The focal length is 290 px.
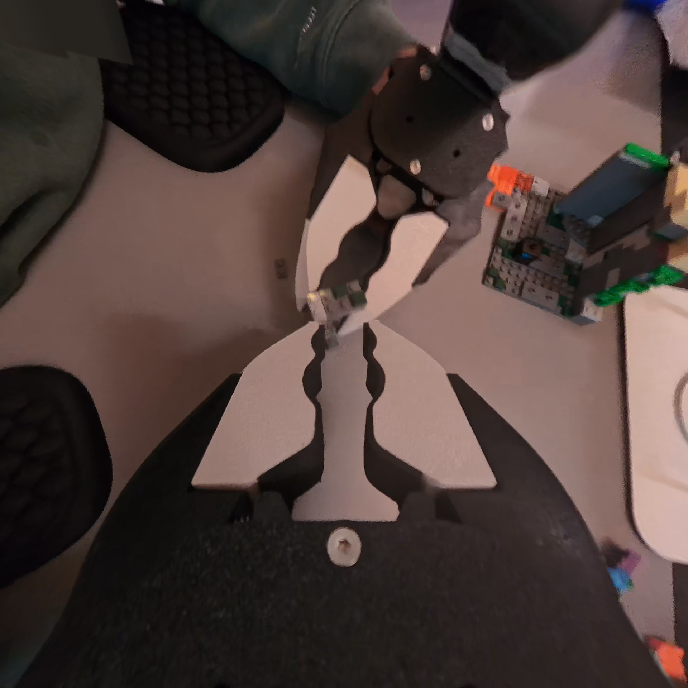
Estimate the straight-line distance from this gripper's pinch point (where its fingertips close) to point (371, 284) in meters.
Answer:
0.044

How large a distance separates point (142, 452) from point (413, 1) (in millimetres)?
533

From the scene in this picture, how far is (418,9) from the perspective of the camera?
0.329 metres

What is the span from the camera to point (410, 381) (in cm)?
9.1

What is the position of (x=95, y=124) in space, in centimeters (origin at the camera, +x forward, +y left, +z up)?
(22.8, 19.6, 17.3)

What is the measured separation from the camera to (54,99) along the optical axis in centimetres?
20.2

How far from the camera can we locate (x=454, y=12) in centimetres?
10.3

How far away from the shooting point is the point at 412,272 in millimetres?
174

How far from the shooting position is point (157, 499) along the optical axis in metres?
0.060

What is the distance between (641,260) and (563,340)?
0.247 ft

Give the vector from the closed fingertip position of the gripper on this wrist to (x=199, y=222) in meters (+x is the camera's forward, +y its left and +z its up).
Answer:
(0.098, 0.122, 0.093)

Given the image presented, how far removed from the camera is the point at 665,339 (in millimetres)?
254

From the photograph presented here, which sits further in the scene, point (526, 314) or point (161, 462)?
point (526, 314)

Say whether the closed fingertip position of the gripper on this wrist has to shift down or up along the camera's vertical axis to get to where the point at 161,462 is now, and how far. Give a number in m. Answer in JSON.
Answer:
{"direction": "down", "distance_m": 0.036}

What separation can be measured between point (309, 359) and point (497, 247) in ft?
0.776

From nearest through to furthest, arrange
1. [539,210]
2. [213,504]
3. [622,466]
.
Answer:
[213,504] < [622,466] < [539,210]

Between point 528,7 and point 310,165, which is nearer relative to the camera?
point 528,7

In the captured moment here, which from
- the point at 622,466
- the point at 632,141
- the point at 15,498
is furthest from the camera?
the point at 632,141

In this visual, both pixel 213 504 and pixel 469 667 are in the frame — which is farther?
pixel 213 504

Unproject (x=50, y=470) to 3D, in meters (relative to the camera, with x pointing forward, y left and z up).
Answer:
(0.175, 0.178, -0.077)

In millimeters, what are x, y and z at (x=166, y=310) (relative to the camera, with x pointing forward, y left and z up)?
(222, 137, 26)

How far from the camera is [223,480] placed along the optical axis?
0.064 m

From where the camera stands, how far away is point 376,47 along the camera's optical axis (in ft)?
0.684

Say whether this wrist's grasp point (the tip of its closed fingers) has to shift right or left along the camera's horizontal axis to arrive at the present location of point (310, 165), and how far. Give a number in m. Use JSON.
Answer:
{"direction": "left", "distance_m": 0.031}

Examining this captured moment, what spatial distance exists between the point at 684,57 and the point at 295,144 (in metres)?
0.441

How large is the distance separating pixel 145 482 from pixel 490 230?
30.5 cm

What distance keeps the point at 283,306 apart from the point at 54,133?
0.202m
